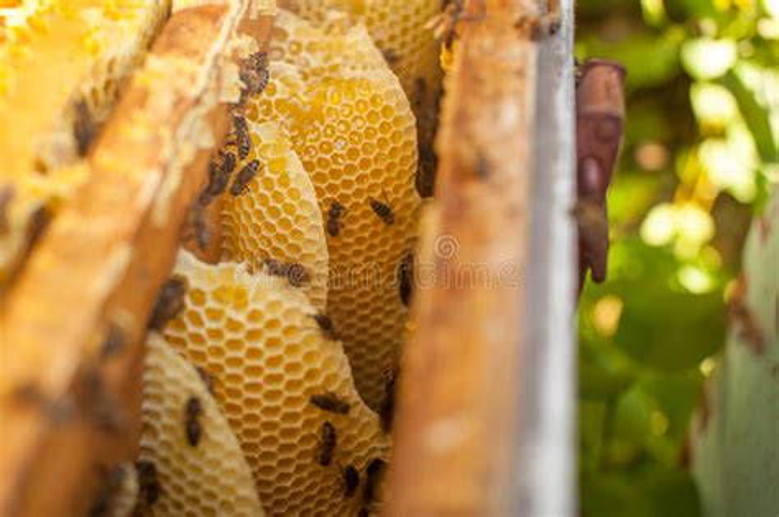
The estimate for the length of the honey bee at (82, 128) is 1.4 centimetres.
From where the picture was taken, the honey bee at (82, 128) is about 35.1 centimetres away.
